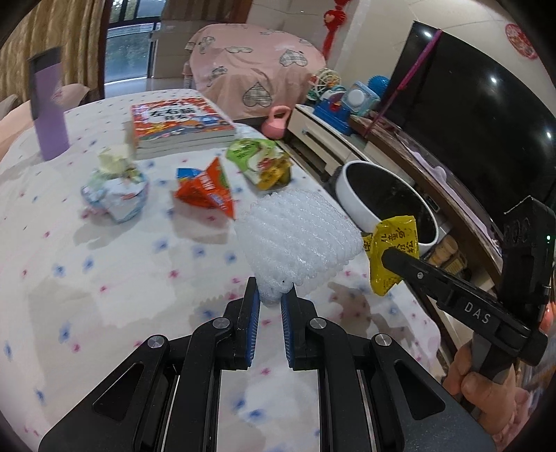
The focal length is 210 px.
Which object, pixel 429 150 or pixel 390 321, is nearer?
pixel 390 321

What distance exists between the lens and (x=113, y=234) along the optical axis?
17.4cm

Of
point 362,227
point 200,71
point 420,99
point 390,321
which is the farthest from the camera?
point 200,71

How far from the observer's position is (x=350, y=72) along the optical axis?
1.186 metres

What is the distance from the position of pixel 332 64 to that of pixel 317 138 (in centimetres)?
69.1

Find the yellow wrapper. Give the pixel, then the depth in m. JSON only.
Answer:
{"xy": [381, 269], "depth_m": 0.159}

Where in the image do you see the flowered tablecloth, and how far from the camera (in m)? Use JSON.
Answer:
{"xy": [104, 260], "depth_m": 0.155}

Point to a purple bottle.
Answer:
(48, 104)

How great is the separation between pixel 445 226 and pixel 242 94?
4.499ft

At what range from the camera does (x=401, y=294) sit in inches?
8.48

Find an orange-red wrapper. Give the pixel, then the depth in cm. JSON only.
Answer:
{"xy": [205, 187], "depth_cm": 20.6}

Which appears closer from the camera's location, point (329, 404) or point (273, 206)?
point (329, 404)

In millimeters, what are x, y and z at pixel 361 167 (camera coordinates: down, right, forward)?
(-113, 177, 363)

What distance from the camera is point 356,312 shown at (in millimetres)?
187

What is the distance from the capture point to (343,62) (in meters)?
1.154

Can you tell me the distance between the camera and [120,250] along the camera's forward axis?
0.167 metres

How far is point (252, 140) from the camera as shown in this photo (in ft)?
1.047

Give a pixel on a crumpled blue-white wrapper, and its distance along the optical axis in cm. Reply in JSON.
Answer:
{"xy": [114, 194], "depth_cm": 14.9}

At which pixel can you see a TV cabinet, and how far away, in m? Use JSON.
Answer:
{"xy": [347, 139], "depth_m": 1.045}

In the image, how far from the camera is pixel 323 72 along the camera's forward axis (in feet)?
3.750

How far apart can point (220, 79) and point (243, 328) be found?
1.440m

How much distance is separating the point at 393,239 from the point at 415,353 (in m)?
0.147

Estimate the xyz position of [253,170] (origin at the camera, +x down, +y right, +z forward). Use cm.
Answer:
(-7.6, -1.9, 27.6)
